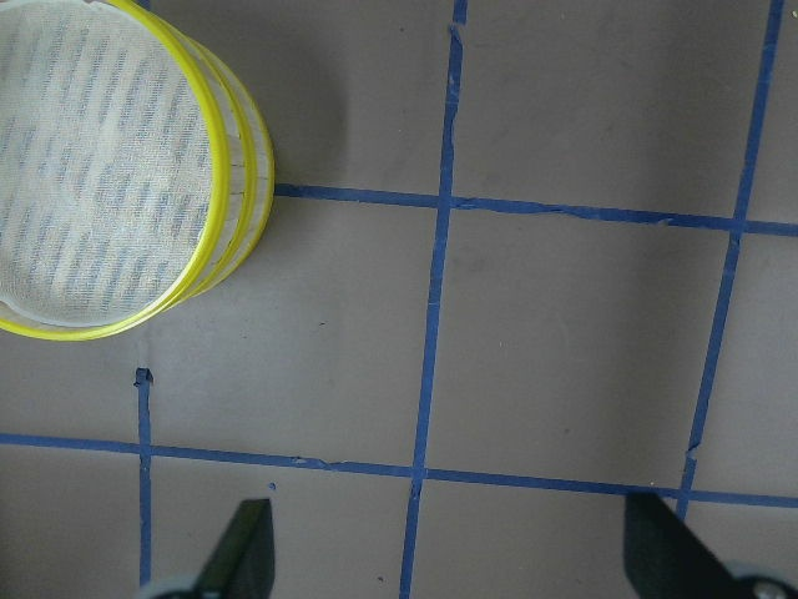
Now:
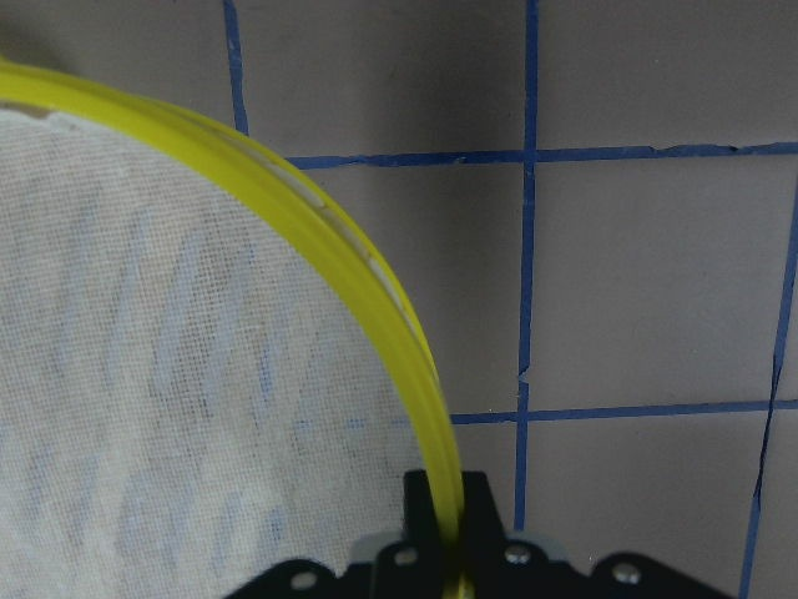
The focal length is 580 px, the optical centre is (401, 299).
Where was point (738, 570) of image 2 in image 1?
out of view
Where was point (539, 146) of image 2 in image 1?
[749, 217]
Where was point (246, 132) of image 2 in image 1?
[450, 167]
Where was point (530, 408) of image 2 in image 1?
[694, 487]
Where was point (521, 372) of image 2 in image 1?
[691, 448]
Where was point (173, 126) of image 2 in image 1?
moved
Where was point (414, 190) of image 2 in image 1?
[612, 246]
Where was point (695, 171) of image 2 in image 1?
out of view
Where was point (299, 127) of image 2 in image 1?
[505, 170]
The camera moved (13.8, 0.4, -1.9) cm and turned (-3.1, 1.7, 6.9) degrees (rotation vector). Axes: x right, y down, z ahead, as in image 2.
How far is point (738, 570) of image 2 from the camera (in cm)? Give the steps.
Same point in image 1: out of view, so can't triangulate
Estimated depth ≈ 59.5 cm
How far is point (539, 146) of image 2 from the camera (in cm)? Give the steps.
Same point in image 1: (749, 217)
Lens distortion: small
Corrected for the turn = (749, 217) rotated by (3.1, -1.7, -6.9) degrees = (716, 146)
Parallax in x = 716 − 539 = 177 px
Pixels from centre = 716 − 401 = 315 px
Depth = (focal length × move right − pixels from centre × move ahead) / parallax = (580 × 13.8 − 315 × (-1.9)) / 177 = (8004 − (-598.5)) / 177 = 8602.5 / 177 = 48.6 cm
